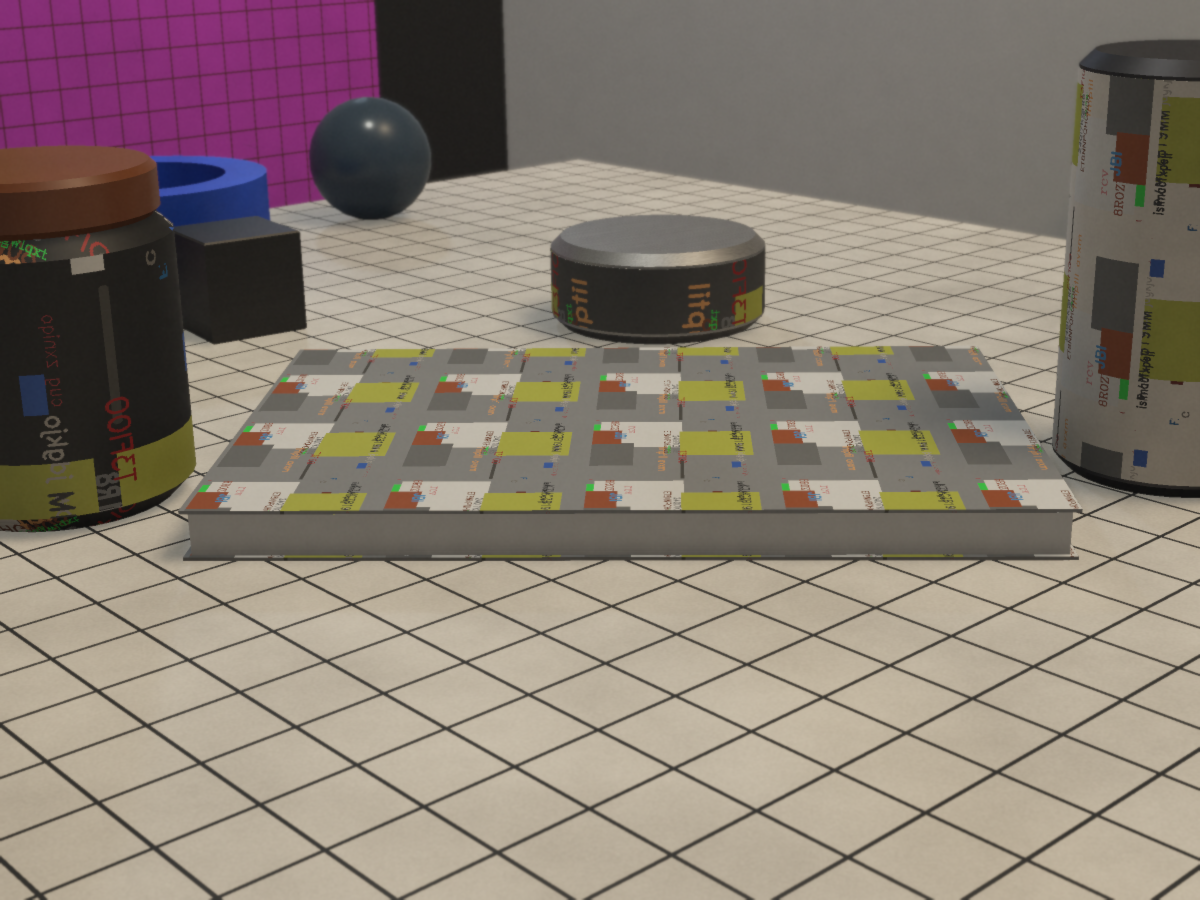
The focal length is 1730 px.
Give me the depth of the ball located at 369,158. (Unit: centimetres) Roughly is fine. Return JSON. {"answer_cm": 86}
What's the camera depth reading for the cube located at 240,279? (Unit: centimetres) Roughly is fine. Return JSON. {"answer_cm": 67}
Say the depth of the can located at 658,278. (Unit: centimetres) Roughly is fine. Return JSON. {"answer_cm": 65}
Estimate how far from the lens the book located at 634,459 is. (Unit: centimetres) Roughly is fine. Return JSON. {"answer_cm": 49}
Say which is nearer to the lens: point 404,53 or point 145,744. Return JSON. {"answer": "point 145,744"}
